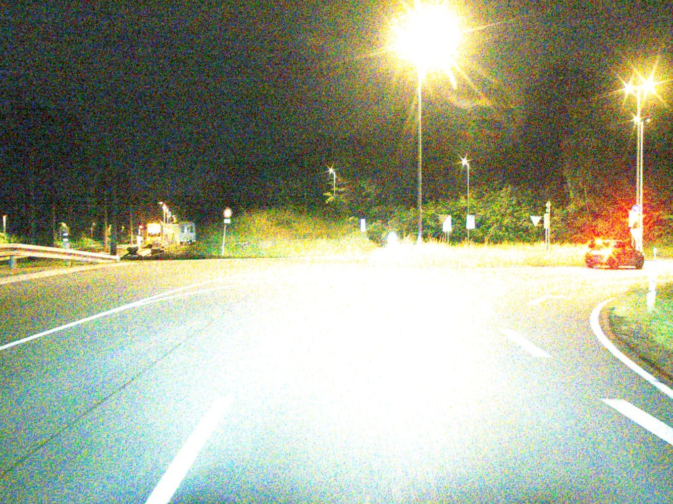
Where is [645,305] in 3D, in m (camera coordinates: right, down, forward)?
(7.07, 1.18, 18.10)

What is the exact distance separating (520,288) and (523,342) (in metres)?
14.6

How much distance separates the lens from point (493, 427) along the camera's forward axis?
257 inches

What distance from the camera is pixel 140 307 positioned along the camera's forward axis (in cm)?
1541

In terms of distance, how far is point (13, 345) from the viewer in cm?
1042

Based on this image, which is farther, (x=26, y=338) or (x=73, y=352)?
(x=26, y=338)

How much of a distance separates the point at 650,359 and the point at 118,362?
7183mm

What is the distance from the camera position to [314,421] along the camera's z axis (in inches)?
264

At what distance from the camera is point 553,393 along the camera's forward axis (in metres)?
7.92

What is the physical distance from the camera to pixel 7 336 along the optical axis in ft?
37.1

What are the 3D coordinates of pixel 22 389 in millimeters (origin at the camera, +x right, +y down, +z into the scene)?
(-3000, 1246, 7785)

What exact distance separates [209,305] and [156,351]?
587cm

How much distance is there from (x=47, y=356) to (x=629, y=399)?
650 cm

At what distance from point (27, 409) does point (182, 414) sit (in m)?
1.37

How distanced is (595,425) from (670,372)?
4061mm

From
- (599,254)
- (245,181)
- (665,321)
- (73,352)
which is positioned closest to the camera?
(73,352)

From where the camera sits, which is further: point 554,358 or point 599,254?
point 599,254

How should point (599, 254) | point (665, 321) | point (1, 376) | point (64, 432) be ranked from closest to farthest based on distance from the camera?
point (64, 432) → point (1, 376) → point (665, 321) → point (599, 254)

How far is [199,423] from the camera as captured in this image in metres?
6.50

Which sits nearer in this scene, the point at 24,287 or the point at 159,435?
the point at 159,435

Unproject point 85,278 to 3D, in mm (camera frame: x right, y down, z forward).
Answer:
(-7043, 717, 22781)

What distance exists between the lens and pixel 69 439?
595 cm

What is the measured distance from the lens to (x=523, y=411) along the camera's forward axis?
23.2 feet
